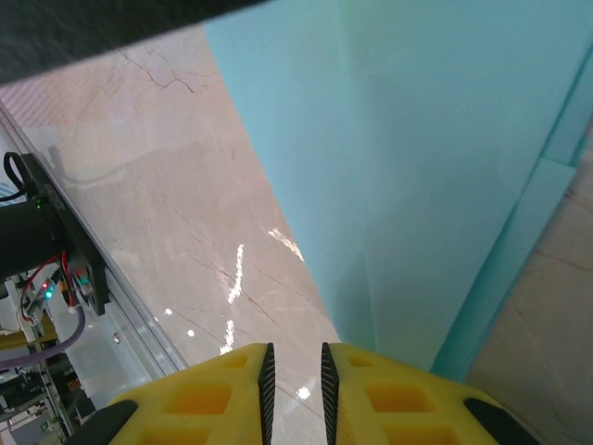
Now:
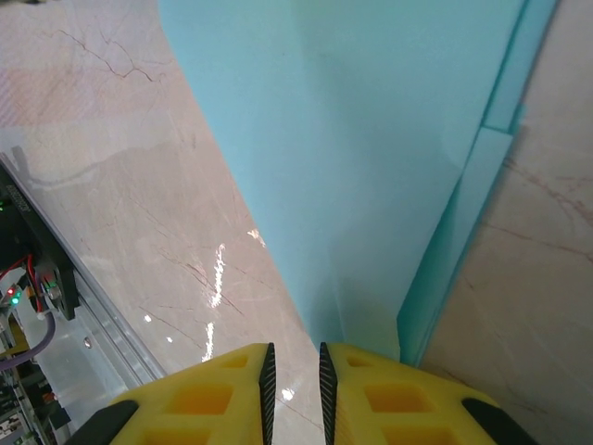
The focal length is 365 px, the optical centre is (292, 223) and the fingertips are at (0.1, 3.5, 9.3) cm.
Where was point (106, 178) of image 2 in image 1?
[142, 183]
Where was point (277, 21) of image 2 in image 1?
[326, 41]
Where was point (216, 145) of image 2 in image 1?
[256, 157]
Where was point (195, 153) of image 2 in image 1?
[234, 164]
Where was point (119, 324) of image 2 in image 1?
[146, 319]
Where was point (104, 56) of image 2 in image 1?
[145, 66]
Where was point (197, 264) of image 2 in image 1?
[230, 270]
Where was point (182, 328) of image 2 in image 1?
[212, 331]
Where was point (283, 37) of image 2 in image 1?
[331, 57]
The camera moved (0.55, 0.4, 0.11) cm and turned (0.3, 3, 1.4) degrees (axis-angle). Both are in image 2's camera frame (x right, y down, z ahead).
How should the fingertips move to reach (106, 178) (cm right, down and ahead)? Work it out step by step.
In image 1: (142, 183)
Lens distortion: small, but there's too little parallax to triangulate reliably
Depth: about 17.0 cm
Right of the camera = (x - centre x) * depth / focal length = (106 - 292) * 17.0 / 365 = -8.7 cm
Down from the camera = (y - centre y) * depth / focal length = (178 - 223) * 17.0 / 365 = -2.1 cm
From the fingertips = (right, down, depth) - fingertips = (-8.7, -2.1, 17.0) - (0.1, 3.5, 9.3) = (-8.8, -5.6, 7.7) cm
If I closed now, would that point be between the fingertips? no
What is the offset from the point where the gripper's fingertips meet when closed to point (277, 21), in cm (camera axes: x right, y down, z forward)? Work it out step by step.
In image 1: (326, 41)
Lens distortion: small
Corrected for the turn = (326, 41) rotated by (-0.3, -3, -1.4) degrees = (302, 43)
Disparity in x = 302 - 277 = 25 px
Pixels from centre = 302 - 292 = 10 px
Depth = (focal length * move right - pixels from centre * move ahead) / disparity = (365 * 0.55 - 10 * 0.11) / 25 = (200.75 - 1.1) / 25 = 199.65 / 25 = 8.0 cm
Right of the camera = (x - centre x) * depth / focal length = (277 - 292) * 8.0 / 365 = -0.3 cm
Down from the camera = (y - centre y) * depth / focal length = (21 - 223) * 8.0 / 365 = -4.4 cm
From the fingertips = (right, down, depth) - fingertips = (-0.3, -4.4, 8.0) - (0.1, 3.5, 9.3) = (-0.4, -7.9, -1.3) cm
If I closed now, would that point be between the fingertips? no
